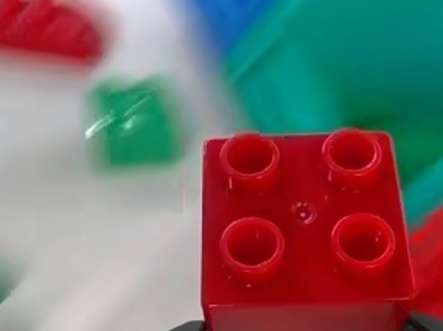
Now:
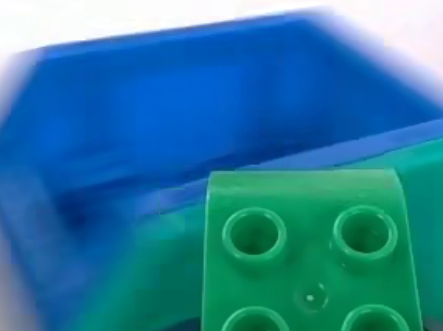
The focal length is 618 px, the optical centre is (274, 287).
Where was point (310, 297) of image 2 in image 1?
moved
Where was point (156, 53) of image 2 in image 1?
out of view
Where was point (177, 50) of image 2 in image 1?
out of view
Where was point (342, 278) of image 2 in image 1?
moved
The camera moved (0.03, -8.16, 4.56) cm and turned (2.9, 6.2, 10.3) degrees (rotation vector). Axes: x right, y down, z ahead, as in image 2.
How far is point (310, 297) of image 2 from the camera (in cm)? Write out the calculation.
In image 1: it moved, so can't triangulate
Depth ≈ 8.6 cm
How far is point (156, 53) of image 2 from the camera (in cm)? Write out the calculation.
In image 1: out of view, so can't triangulate
Depth ≈ 26.8 cm
